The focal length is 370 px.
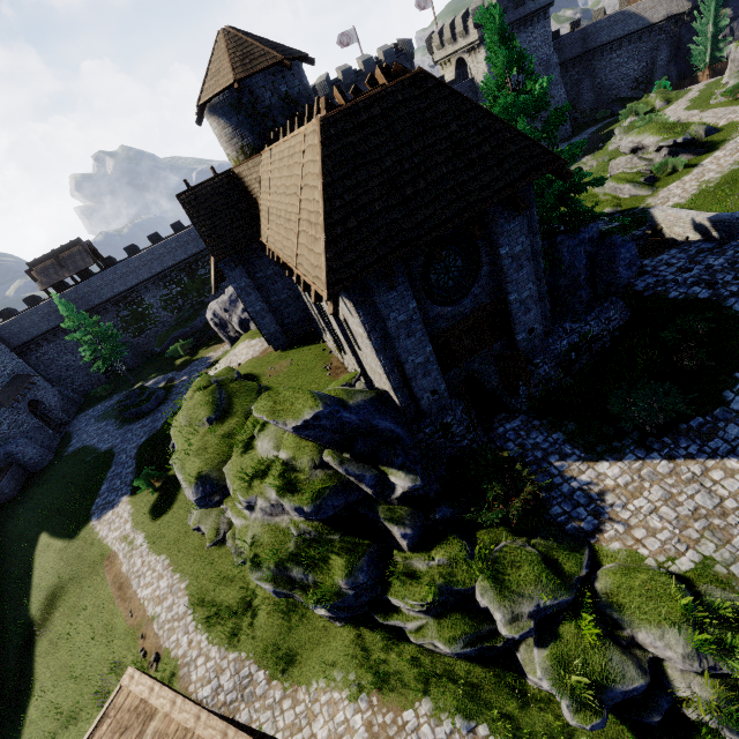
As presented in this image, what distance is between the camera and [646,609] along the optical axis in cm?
840

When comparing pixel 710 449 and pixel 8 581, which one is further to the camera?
pixel 8 581

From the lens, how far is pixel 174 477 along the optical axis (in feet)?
74.9

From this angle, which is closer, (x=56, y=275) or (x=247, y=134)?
(x=247, y=134)

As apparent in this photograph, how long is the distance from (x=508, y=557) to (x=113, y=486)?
1024 inches

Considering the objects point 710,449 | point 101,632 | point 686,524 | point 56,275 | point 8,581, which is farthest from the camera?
point 56,275

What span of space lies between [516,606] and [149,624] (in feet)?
50.5

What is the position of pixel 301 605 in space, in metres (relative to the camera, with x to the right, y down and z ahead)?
(-2.43, 8.48, 13.27)

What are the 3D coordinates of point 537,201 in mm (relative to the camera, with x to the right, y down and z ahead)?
(5968, -5968, 13125)

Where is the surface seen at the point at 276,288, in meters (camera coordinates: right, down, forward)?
(-5.13, -4.49, 20.38)

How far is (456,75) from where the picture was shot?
4928 centimetres

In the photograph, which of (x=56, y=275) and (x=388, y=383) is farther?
(x=56, y=275)

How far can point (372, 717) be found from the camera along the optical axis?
1035 centimetres

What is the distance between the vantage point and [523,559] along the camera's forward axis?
9.51 meters

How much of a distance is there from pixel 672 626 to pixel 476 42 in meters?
56.8

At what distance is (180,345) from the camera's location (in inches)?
1575

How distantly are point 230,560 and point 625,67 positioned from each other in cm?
6942

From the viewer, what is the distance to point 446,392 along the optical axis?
11.6m

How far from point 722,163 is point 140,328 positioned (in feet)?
177

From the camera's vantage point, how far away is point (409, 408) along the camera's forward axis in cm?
1161

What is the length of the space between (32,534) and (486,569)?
30297mm

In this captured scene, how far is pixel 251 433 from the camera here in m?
15.0

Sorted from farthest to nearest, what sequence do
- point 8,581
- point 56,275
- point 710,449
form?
1. point 56,275
2. point 8,581
3. point 710,449
